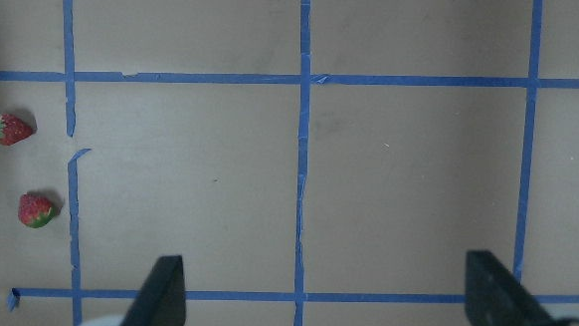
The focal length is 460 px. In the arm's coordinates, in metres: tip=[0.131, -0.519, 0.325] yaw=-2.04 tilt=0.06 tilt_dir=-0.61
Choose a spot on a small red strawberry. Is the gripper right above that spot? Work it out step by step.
Small red strawberry: at (5, 130)
Going straight down, the gripper lands at: (299, 138)
Error right in the image ≈ -0.292 m
Error up in the image ≈ 0.019 m
Image right, in the arm's axes = (cos(yaw), sin(yaw)) = (cos(-2.04), sin(-2.04)) = (-0.452, -0.892)
Image up, in the arm's axes = (-sin(yaw), cos(yaw)) = (0.892, -0.452)
Move = error right * image right + error up * image up = -0.292 * (-0.452, -0.892) + 0.019 * (0.892, -0.452) = (0.149, 0.252) m
New position = tip + move = (0.131, -0.519) + (0.149, 0.252) = (0.280, -0.267) m
Distance to move = sqrt(0.149^2 + 0.252^2) = 0.293 m
Lined up (within 0.02 m)? 0.293 >= 0.02, so no
